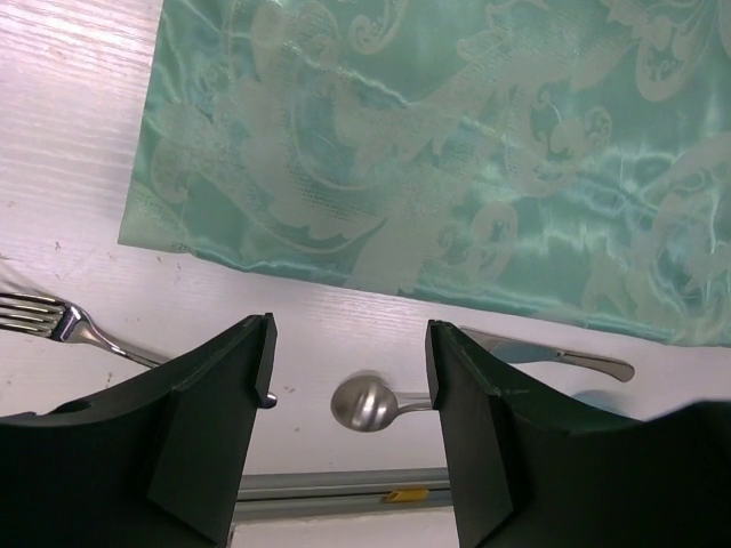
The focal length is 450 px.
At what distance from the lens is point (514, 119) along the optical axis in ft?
0.937

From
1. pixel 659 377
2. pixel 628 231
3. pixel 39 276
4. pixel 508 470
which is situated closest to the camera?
pixel 508 470

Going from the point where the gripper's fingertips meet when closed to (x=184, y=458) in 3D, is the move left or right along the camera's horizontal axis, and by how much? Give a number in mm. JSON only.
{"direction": "left", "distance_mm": 29}

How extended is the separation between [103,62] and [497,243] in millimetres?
257

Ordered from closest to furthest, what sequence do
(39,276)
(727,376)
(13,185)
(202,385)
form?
(202,385), (13,185), (39,276), (727,376)

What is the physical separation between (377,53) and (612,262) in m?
0.253

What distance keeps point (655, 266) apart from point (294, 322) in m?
0.304

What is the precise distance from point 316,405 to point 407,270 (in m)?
0.129

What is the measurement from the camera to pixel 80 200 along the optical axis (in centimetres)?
23.6

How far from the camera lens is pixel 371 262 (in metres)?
0.294

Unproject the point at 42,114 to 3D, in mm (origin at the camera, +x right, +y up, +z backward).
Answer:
(-157, 80, -216)

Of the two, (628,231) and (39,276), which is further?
(628,231)

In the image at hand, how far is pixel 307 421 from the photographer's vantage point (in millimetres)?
347

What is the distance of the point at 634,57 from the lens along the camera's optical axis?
0.954 feet

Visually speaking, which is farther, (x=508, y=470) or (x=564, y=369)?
(x=564, y=369)

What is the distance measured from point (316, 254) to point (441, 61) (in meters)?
0.135

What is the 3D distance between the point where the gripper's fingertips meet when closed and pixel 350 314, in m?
0.169

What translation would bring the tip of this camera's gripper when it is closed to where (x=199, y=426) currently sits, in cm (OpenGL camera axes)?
(-2.9, -1.4, 5.6)

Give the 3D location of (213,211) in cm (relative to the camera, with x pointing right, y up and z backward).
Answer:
(-8.5, 3.7, -25.0)

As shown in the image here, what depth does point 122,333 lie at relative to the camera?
0.898 ft

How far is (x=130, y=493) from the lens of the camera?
0.067 m

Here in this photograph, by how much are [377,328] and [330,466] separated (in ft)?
0.442

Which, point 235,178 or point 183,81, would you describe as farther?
point 235,178

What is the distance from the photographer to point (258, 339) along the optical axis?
0.141 meters

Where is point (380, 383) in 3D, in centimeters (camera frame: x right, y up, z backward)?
(1.2, -8.2, -35.0)

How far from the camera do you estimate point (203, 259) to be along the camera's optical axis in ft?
0.843

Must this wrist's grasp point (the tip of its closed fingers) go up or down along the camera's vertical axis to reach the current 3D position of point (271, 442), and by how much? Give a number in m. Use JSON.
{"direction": "down", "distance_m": 0.110}
